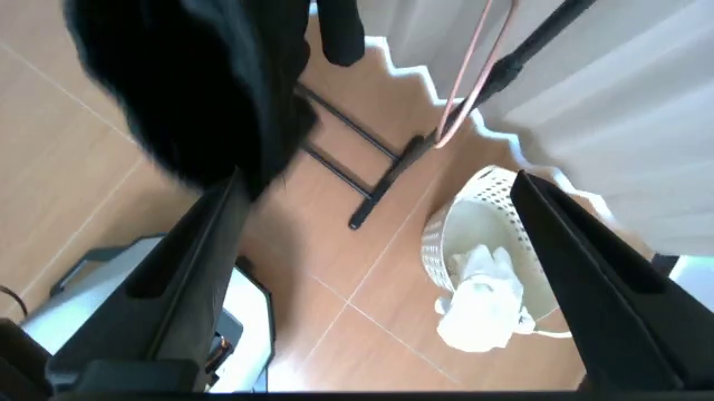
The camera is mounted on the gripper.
Q: What's the camera's distance to the point at (437,270) in m? Roughly is fine.
A: I'd estimate 1.05 m.
Q: how far away is the point at (100,255) from the camera in this shot
In m, please. Roughly is fine.
A: Approximately 0.92 m.
Q: From this vantage point, how far off is the point at (475,264) in m? Roughly is fine.
A: About 1.00 m from the camera.
Q: How far does the camera sit from the point at (285,372) in m? Roughly is fine.
A: Maybe 1.17 m.
Q: please estimate depth for the point at (44,237)
In m, please. Roughly is fine.
A: Roughly 1.12 m.
Q: In this image, is the point at (502,383) over 0.76 m away from the camera?
A: Yes
Q: What depth would a depth sensor at the camera report for the point at (121,238) in m? Roughly is fine.
A: Its depth is about 1.15 m.
